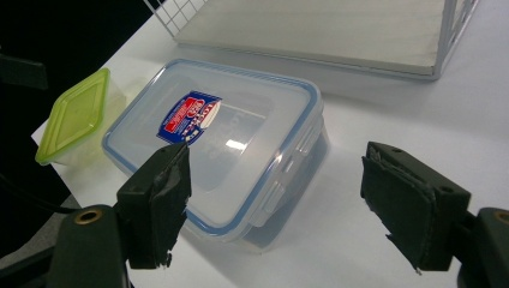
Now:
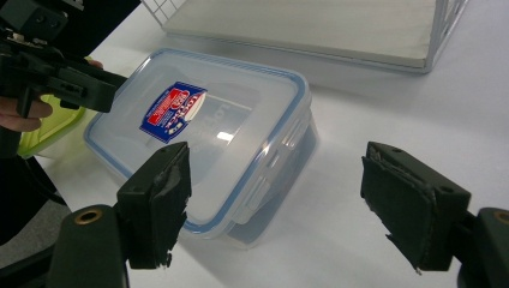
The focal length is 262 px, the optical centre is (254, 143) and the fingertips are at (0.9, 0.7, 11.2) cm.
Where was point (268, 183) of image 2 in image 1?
[283, 187]
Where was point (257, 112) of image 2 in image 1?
[271, 120]
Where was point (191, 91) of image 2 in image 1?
[206, 100]
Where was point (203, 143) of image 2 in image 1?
[219, 149]
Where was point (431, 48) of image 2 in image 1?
[439, 56]
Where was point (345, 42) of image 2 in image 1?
[354, 51]
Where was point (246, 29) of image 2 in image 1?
[257, 39]
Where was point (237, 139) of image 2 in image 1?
[252, 146]
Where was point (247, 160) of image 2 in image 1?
[262, 165]
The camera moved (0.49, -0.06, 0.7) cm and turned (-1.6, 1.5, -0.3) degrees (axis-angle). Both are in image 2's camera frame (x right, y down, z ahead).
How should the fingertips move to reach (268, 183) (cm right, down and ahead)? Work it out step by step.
Match in image 1: (283, 187)
Lens distortion: small
Corrected for the turn = (283, 187) rotated by (1.6, -1.5, 0.3) degrees = (276, 180)
Disparity in x = 276 - 268 = 8 px, too small to triangulate
Estimated depth: about 15.6 cm
Right of the camera = (x - centre x) * depth / focal length = (268 - 254) * 15.6 / 262 = 0.8 cm
Down from the camera = (y - centre y) * depth / focal length = (183 - 143) * 15.6 / 262 = 2.4 cm
Offset = (right, down, depth) - fingertips = (0.8, 2.4, 15.6) - (0.9, 0.7, 11.2) = (-0.1, 1.7, 4.4) cm
Is that point where the fingertips would close? no
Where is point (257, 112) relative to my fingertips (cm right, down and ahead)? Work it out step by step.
Match in image 1: (271, 120)
Lens distortion: small
Corrected for the turn = (271, 120) rotated by (1.6, -1.5, 0.3) degrees = (264, 113)
Disparity in x = 264 - 257 = 7 px, too small to triangulate
Estimated depth: about 17.0 cm
Right of the camera = (x - centre x) * depth / focal length = (257 - 254) * 17.0 / 262 = 0.2 cm
Down from the camera = (y - centre y) * depth / focal length = (112 - 143) * 17.0 / 262 = -2.0 cm
Offset = (right, down, depth) - fingertips = (0.2, -2.0, 17.0) - (0.9, 0.7, 11.2) = (-0.7, -2.7, 5.8) cm
Is that point where the fingertips would close? no
